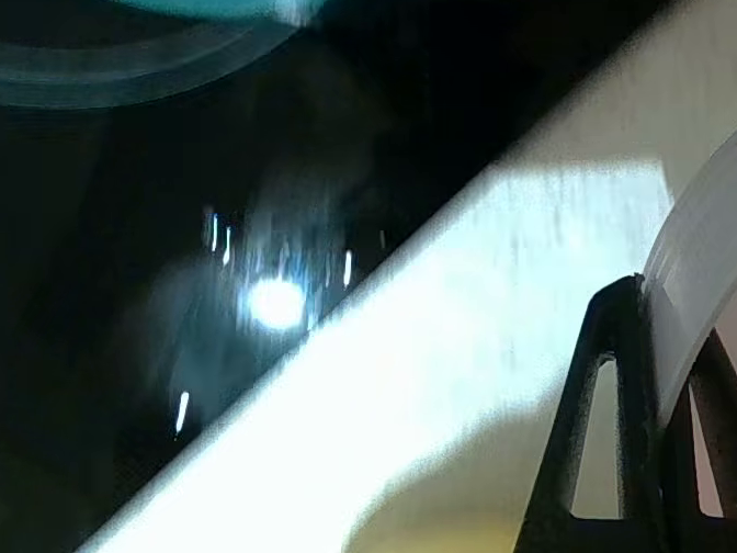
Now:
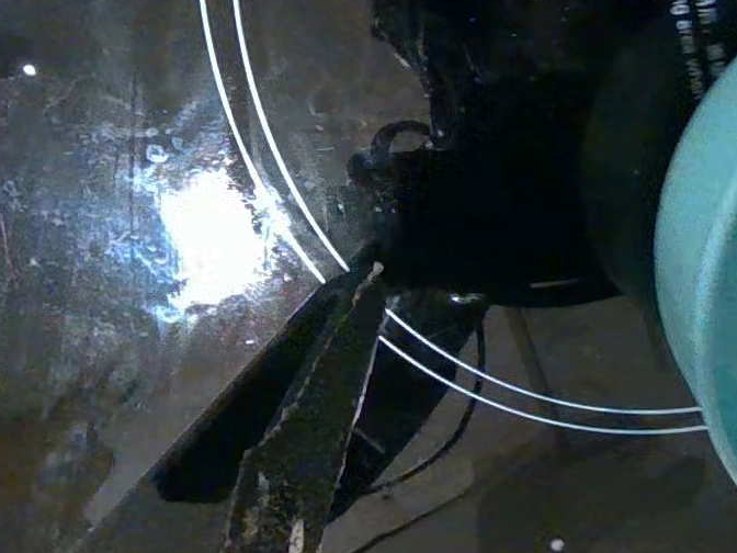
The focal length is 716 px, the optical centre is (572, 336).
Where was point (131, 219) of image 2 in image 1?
out of view
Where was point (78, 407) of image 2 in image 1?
out of view
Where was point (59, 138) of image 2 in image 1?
out of view
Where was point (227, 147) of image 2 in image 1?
out of view
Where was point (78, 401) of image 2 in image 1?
out of view
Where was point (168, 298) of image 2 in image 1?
out of view
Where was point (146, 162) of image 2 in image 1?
out of view
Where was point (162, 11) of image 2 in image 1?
out of view
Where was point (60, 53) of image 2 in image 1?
out of view
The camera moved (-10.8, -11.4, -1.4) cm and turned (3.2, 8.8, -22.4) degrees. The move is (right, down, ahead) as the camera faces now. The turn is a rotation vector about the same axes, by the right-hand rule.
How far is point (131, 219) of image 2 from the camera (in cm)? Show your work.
Same point in image 1: out of view, so can't triangulate
Estimated depth ≈ 14.1 cm
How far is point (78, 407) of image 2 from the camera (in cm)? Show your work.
Same point in image 1: out of view, so can't triangulate
Estimated depth ≈ 15.4 cm
